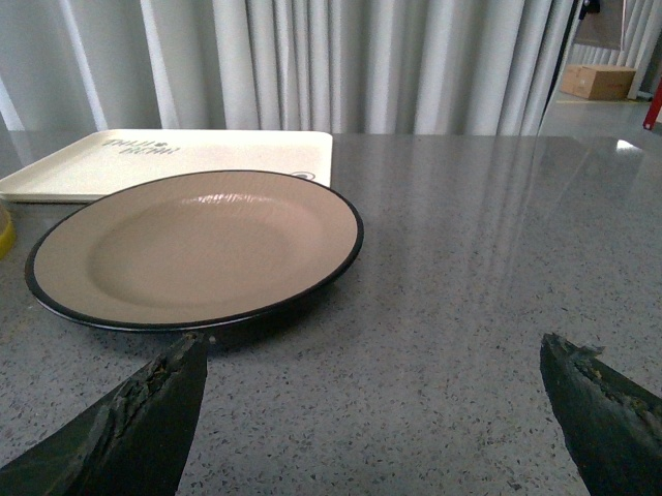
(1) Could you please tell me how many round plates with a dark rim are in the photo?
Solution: There is one round plate with a dark rim.
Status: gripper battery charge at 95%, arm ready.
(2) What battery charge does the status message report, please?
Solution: 95%
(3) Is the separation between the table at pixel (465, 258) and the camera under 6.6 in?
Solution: No
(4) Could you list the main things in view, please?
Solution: Plate, cream flat item, grey speckled tabletop, curtain, cardboard box, dark gripper fingers
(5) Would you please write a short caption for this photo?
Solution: A shallow dish and a cream-coloured flat item rest on a speckled grey surface in front of a pale curtain.
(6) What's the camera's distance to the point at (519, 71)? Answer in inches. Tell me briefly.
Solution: Roughly 26.3 in.
